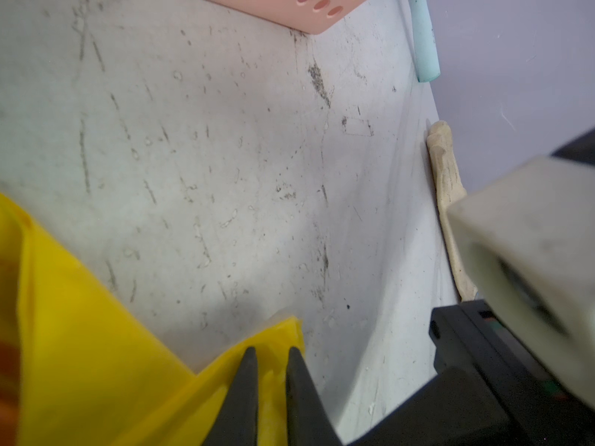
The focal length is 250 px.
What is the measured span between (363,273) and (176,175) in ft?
0.44

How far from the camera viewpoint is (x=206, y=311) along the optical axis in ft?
0.29

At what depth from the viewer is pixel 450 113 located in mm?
484

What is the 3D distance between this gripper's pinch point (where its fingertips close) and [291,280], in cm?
3.8

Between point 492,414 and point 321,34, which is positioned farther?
point 321,34

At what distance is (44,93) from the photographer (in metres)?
0.06

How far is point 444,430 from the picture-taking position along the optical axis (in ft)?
0.28

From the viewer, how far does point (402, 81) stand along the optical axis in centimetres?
31.1

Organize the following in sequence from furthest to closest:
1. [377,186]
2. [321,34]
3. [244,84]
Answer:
1. [377,186]
2. [321,34]
3. [244,84]

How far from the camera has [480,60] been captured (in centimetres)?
43.4

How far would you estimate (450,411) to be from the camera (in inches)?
3.41

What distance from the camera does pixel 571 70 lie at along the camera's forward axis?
39.9 cm

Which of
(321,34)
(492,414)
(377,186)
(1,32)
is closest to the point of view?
(1,32)

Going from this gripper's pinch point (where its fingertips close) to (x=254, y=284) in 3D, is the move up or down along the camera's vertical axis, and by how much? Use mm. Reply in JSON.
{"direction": "up", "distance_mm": 25}

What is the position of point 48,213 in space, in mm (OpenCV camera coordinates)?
(-64, -2, 58)

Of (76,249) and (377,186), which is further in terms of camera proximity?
(377,186)

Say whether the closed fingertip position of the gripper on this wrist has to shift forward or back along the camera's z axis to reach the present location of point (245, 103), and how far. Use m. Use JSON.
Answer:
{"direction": "forward", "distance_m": 0.020}

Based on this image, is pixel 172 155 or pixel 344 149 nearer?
pixel 172 155

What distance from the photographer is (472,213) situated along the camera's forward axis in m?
0.06

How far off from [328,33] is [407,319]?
22.1 cm

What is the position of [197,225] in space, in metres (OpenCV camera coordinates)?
(-0.037, 0.001, 0.089)

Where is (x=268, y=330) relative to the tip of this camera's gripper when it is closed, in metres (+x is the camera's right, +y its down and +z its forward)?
(-0.003, -0.007, 0.013)

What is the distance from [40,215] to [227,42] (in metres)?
0.10

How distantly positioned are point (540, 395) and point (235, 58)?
16.2cm

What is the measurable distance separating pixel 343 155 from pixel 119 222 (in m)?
0.14

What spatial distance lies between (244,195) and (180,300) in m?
0.05

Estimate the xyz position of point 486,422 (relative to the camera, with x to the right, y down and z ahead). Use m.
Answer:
(0.056, 0.056, 0.081)
